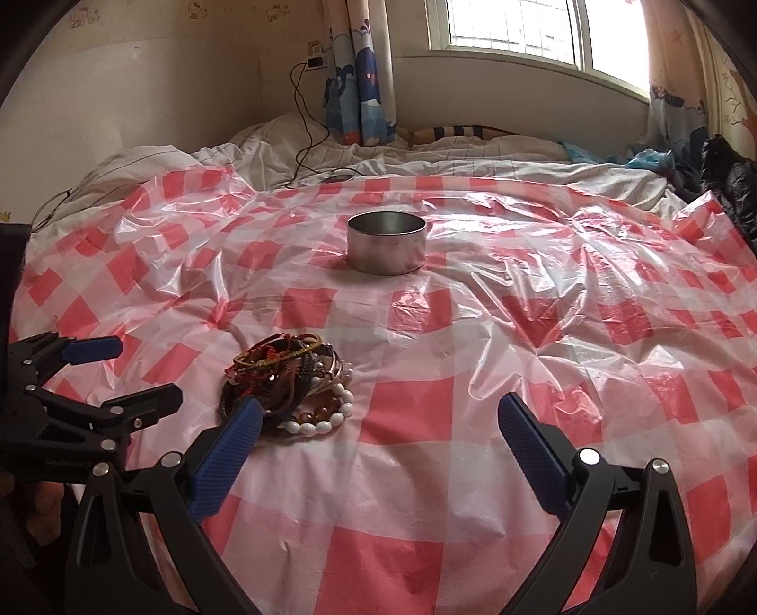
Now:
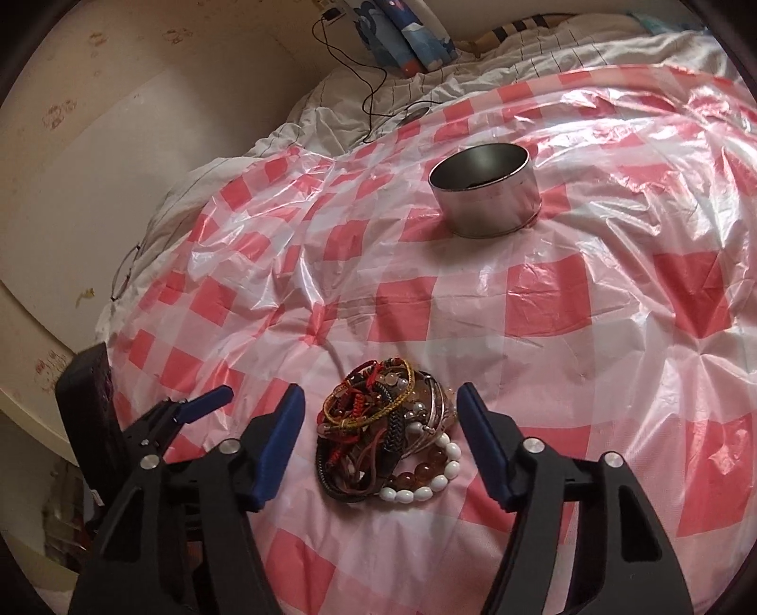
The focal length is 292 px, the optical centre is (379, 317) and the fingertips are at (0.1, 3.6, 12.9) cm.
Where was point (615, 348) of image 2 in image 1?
[469, 337]
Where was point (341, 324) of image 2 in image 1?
[246, 313]
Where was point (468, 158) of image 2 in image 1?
[379, 216]
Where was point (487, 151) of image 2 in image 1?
[394, 216]
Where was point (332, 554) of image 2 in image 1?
[236, 484]
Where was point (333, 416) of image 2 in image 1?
[247, 362]
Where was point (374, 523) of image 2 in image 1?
[278, 453]
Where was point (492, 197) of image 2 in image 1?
[391, 245]
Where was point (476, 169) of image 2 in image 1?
[383, 224]
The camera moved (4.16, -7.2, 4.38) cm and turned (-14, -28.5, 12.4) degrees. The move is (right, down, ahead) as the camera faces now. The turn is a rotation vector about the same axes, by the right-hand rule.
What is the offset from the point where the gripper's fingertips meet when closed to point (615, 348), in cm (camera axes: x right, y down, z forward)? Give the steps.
In image 1: (469, 337)
Lens distortion: significant, but it mostly cancels in the depth
Without the rotation = (469, 337) rotated by (14, 28.5, -12.4) degrees = (677, 209)
Parallax in y = 209 − 348 = -139 px
Pixels from centre = 209 − 317 = -108 px
Depth = (focal length × move down − pixels from centre × move ahead) ÷ parallax = (292 × (-7.2) − (-108) × 4.38) ÷ (-139) = (-2102.4 − (-473.04)) ÷ (-139) = -1629.36 ÷ (-139) = 11.7 cm
Right of the camera ≈ 12.6 cm
Down from the camera ≈ 1.7 cm
Offset = (right, down, depth) − fingertips = (12.6, 1.7, 11.7) − (0.1, 3.6, 12.9) = (12.5, -1.9, -1.2) cm
If I closed now, would that point be between the fingertips? no
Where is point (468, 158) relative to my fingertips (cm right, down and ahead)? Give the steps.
In image 1: (379, 216)
Lens distortion: too large to triangulate
Depth by eye ≈ 25.6 cm
Right of the camera ≈ 9.0 cm
Down from the camera ≈ -16.3 cm
Offset = (right, down, depth) − fingertips = (9.0, -16.3, 25.6) − (0.1, 3.6, 12.9) = (8.9, -19.9, 12.7) cm
If I closed now, would that point be between the fingertips? no
